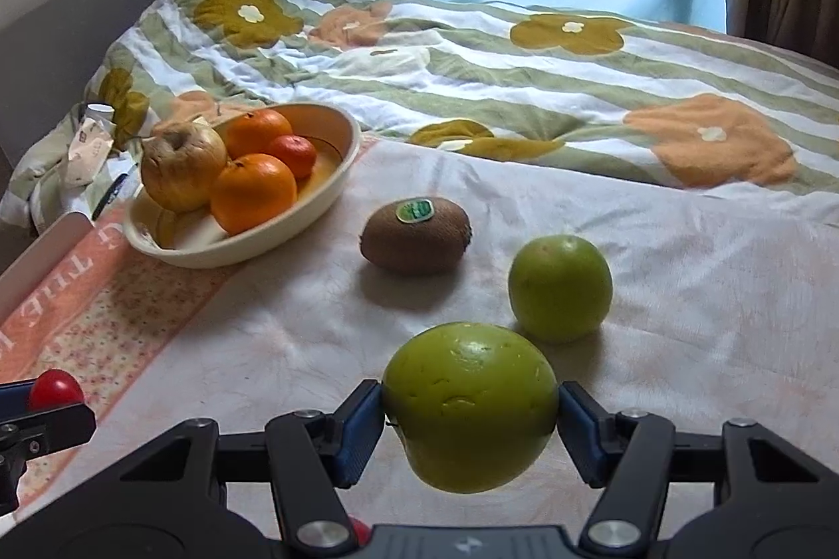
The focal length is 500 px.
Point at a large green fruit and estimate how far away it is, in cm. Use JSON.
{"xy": [471, 403], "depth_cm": 11.9}
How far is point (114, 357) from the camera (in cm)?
26.2
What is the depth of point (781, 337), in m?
0.23
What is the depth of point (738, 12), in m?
1.09
